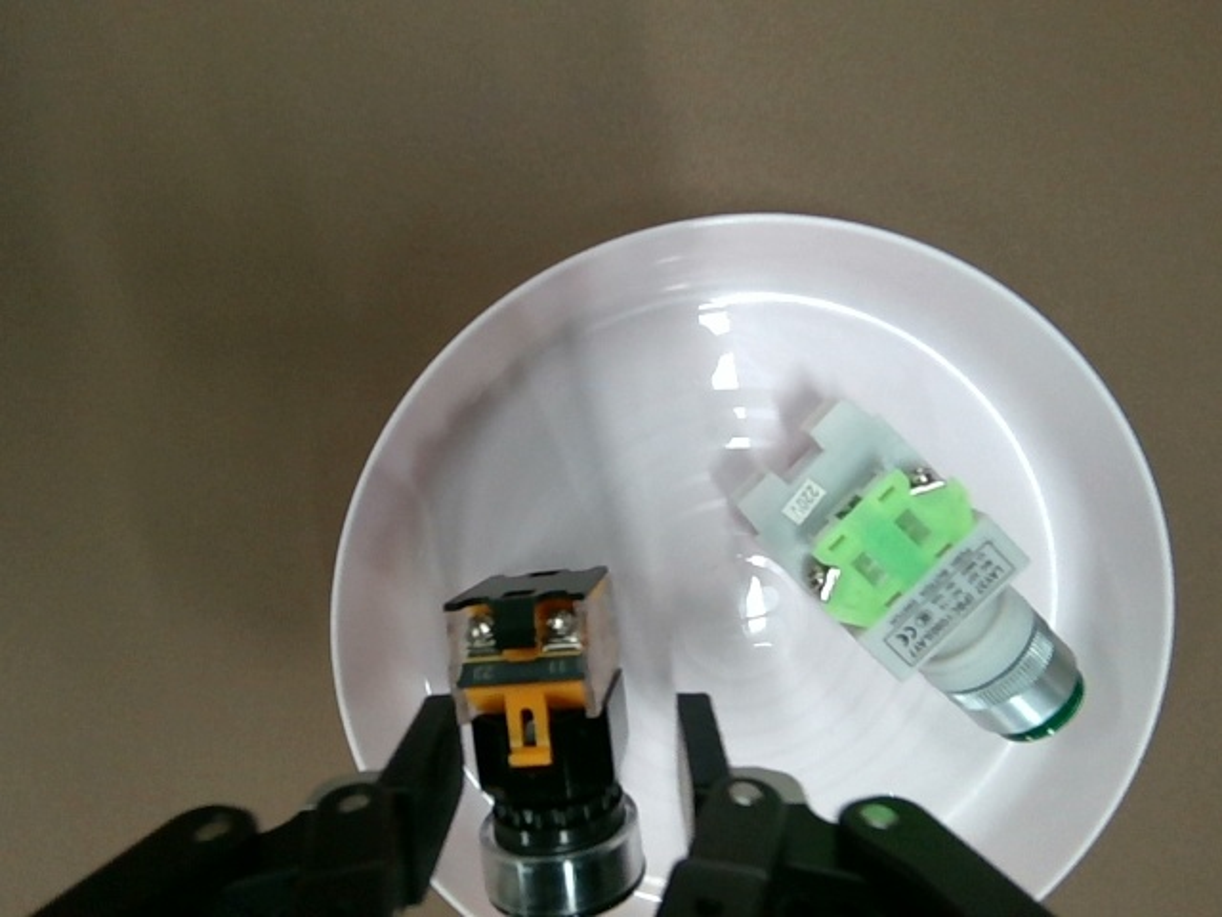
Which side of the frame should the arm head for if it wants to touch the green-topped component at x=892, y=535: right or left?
right
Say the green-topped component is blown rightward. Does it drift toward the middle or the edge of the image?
the edge
